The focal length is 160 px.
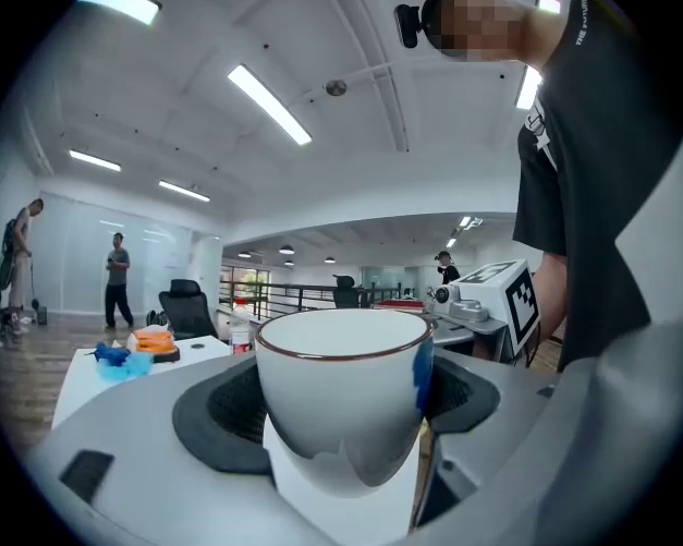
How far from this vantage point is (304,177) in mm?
3321

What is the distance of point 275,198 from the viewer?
370.4 cm

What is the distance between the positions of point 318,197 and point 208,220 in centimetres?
368.2

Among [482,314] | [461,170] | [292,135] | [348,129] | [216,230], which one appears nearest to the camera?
[482,314]

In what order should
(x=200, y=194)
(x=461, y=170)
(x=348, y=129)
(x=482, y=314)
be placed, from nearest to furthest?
(x=482, y=314) < (x=461, y=170) < (x=348, y=129) < (x=200, y=194)

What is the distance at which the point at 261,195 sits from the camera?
393.0cm

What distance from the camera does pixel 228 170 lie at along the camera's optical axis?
10.703 ft

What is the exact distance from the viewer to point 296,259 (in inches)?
215.49

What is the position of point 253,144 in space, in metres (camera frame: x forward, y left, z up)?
(2.618, 1.815, 2.614)

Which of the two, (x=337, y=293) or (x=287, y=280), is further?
(x=287, y=280)

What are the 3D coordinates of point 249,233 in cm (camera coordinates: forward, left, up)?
(405.0, 246.0, 104.9)

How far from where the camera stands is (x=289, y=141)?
2612 mm

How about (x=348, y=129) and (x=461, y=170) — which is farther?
(x=348, y=129)

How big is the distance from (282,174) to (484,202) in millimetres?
4230

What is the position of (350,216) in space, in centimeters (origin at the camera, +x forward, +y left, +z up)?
(281.8, -15.2, 100.6)

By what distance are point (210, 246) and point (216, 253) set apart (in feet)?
0.869

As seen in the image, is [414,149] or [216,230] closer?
[414,149]

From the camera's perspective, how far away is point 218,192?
13.173 ft

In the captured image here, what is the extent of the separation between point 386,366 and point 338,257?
554.0 centimetres

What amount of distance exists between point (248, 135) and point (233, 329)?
12.209 ft

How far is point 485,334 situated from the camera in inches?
3.65

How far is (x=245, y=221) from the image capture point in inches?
165.12

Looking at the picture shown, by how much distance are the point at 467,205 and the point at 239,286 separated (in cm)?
583.7
